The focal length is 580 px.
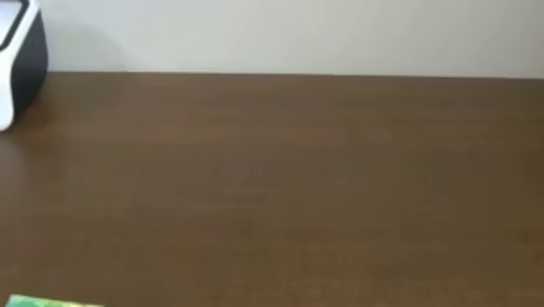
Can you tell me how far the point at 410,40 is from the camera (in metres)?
0.620

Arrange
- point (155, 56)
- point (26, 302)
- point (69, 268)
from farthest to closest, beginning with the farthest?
point (155, 56), point (69, 268), point (26, 302)

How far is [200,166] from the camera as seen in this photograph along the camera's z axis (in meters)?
0.471

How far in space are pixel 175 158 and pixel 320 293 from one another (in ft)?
0.616

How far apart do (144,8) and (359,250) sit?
35.9 centimetres

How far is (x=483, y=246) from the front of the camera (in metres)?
0.388

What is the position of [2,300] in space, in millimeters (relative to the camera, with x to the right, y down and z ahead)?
(-156, 85, 336)

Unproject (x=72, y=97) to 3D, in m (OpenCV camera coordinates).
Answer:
(-0.197, -0.055, 0.575)

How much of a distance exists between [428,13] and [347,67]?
0.101 m

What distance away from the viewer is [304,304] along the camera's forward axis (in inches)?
13.34

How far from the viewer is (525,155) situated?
49.5cm

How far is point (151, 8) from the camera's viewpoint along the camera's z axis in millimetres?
600

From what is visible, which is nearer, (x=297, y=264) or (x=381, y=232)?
(x=297, y=264)

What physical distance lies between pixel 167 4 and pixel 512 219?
389 millimetres

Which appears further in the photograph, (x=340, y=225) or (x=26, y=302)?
(x=340, y=225)

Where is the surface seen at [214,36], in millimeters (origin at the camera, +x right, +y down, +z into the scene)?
(-61, -124, 617)

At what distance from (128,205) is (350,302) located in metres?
0.177

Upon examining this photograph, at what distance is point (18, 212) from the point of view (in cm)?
41.1

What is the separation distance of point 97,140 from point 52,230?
127 millimetres

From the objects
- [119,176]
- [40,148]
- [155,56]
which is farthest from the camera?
[155,56]

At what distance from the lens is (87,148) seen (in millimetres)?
490

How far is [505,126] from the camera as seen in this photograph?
538 mm

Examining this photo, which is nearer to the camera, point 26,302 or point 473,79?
point 26,302
